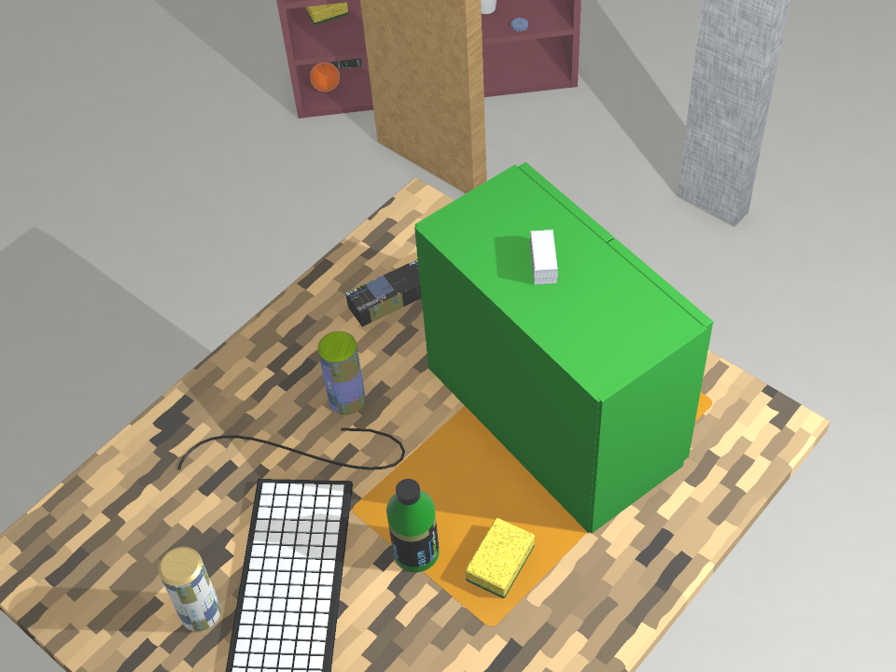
Question: Between the surface at x=295, y=566 and the bottle near x=413, y=527, how far is it (feet)?
Answer: Approximately 0.6 ft.

Question: What's the range from the camera to the surface at x=634, y=465 (feet)?
Answer: Approximately 5.5 ft.

Question: How far off is the bottle near x=413, y=527 from whoever took this picture (feet)?
Answer: Approximately 5.4 ft.

Question: is the can near x=342, y=372 further away than 3 ft from cam
Answer yes or no.
Answer: Yes.

Question: What is the depth value of the surface at x=737, y=620 (feet)?
Answer: Approximately 8.3 ft.

Question: Is it the keyboard near x=291, y=577 or the surface at x=262, y=31 that's farther from the camera?
Answer: The surface at x=262, y=31.

Question: Am I right that the surface at x=192, y=469 is closer to the camera than the surface at x=601, y=301, or not? Answer yes or no.
Answer: No.

Question: Let me know the depth of the surface at x=47, y=428. Give it in feet.
Answer: Approximately 9.5 ft.

